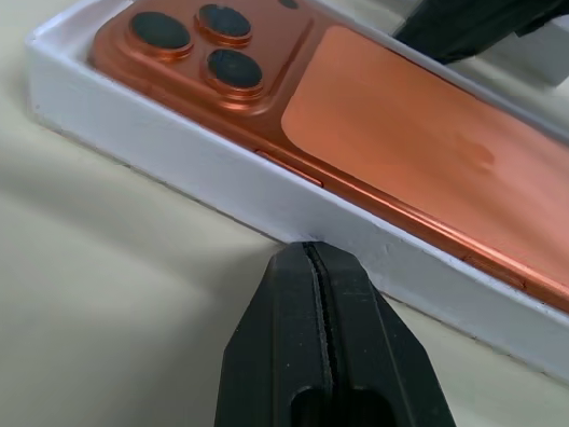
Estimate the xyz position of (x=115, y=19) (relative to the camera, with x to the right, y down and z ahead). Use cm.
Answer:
(-3.9, -4.5, 9.7)

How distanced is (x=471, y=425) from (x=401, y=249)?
0.043 metres

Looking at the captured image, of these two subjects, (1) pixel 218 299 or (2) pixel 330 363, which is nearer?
(2) pixel 330 363

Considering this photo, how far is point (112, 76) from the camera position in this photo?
0.298 feet

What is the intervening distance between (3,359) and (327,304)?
0.057m

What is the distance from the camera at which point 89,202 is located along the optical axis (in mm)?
92

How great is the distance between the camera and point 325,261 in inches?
3.29

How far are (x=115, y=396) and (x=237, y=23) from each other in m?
0.092

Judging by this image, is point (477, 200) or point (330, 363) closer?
point (330, 363)

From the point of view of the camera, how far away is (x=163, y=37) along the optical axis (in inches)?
3.73

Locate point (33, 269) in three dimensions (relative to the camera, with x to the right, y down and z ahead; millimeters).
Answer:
(-50, 11, 82)

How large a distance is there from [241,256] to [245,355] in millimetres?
38

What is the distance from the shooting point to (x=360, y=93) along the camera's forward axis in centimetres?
12.1

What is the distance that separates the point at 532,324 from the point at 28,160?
4.76 inches

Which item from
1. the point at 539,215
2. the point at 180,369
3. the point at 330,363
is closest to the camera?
the point at 330,363

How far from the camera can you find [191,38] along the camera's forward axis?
0.324 feet

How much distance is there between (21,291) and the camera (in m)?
0.079

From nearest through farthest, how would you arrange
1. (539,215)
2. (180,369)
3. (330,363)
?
1. (330,363)
2. (180,369)
3. (539,215)

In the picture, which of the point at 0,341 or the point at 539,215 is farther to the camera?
the point at 539,215

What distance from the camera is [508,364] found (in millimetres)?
107

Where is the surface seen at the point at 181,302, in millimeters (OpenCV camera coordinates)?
(-22, 19, 88)

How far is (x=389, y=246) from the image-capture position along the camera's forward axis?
0.308 ft

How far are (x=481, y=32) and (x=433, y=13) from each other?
0.019 metres
